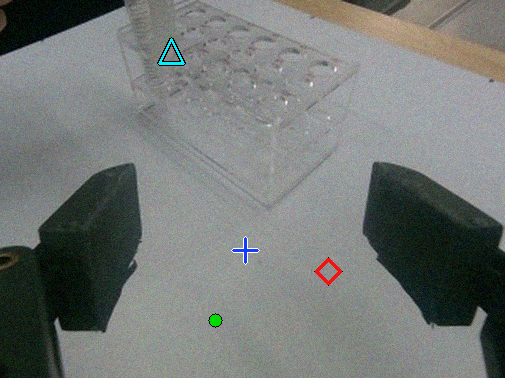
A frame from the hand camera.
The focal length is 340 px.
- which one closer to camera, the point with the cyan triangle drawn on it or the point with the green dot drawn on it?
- The point with the green dot drawn on it
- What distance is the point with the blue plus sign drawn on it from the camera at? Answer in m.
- About 0.214 m
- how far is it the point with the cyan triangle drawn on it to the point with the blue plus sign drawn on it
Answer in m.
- About 0.144 m
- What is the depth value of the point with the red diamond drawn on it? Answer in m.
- About 0.206 m
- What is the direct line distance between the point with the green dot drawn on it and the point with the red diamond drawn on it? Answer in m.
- About 0.072 m
